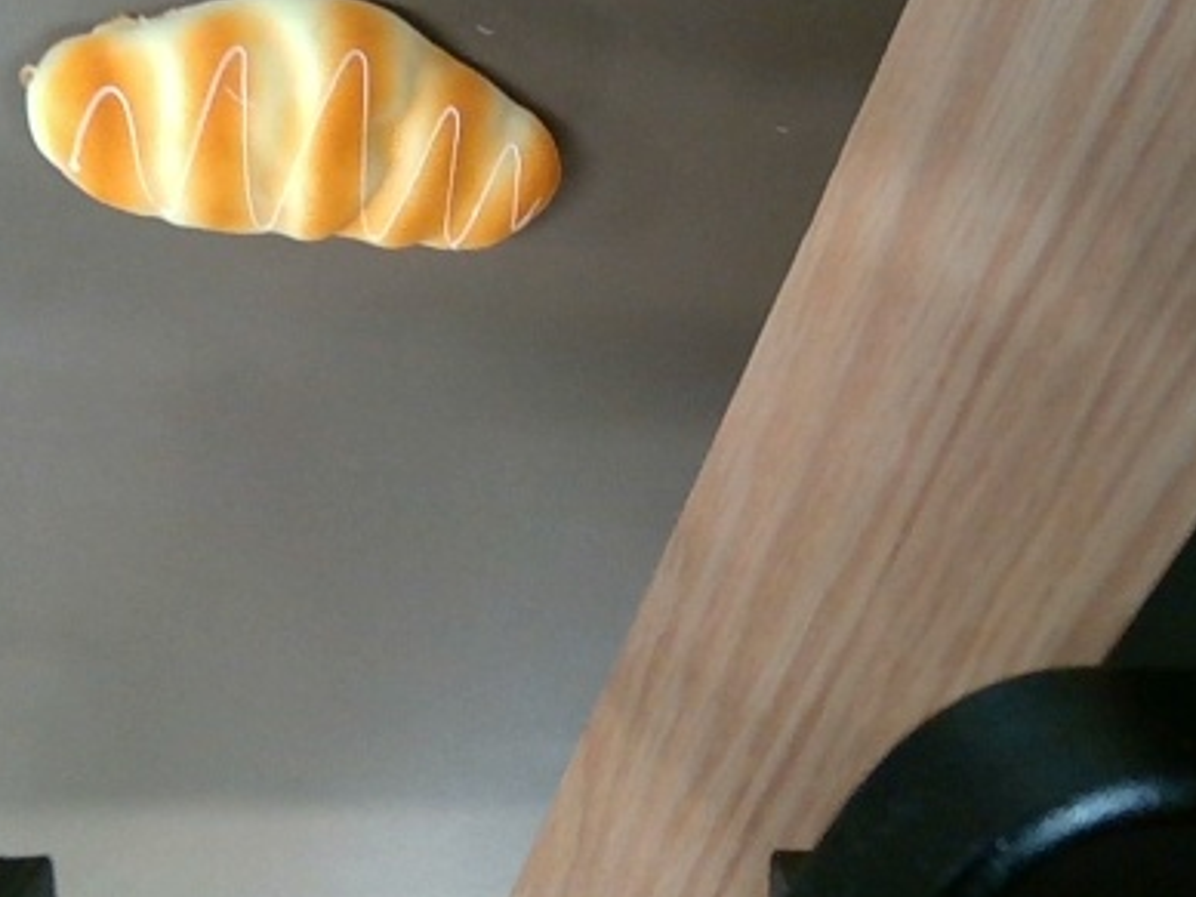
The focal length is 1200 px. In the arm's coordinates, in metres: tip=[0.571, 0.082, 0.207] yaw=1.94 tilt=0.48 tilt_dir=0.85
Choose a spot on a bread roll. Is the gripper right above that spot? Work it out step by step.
Bread roll: at (300, 164)
Where the gripper would land: (261, 215)
Gap right in the picture ≈ 0.009 m
Gap up in the picture ≈ 0.028 m
Picture right, in the arm's axes = (cos(yaw), sin(yaw)) = (cos(1.94), sin(1.94)) = (-0.361, 0.933)
Picture up, in the arm's axes = (-sin(yaw), cos(yaw)) = (-0.933, -0.361)
Move = gap right · picture right + gap up · picture up = 0.009 · (-0.361, 0.933) + 0.028 · (-0.933, -0.361) = (-0.029, -0.002) m
Target = tip + move = (0.571, 0.082) + (-0.029, -0.002) = (0.542, 0.080) m
Distance to move = √((-0.029)² + (-0.002)²) = 0.029 m
Lined up (within 0.02 m)? 0.029 ≥ 0.02, so no
